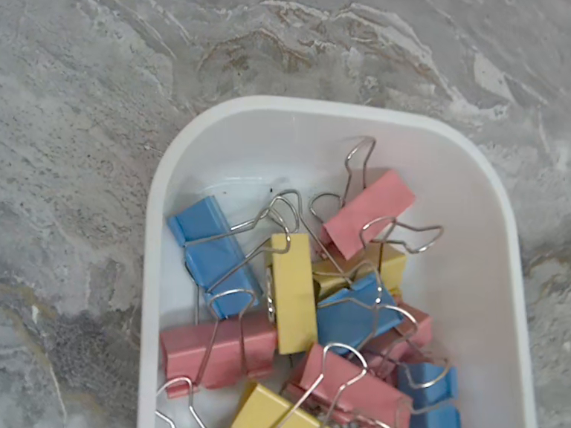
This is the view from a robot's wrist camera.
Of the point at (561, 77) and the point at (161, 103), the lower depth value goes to the point at (161, 103).
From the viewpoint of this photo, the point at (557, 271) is 31.8 cm away.
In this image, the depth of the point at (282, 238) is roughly 23.0 cm.
